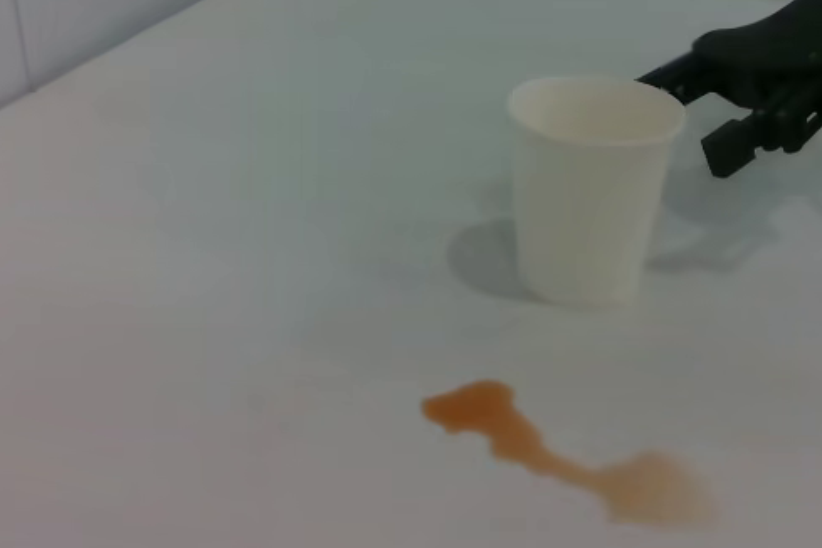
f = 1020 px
So how long's the cup? Tell me briefly.
97 mm.
For a two-finger grasp, how wide is the cup? Tell me briefly.
59 mm
Can you tell how far the cup is from the camera? Tell me briefly.
The depth is 389 mm.
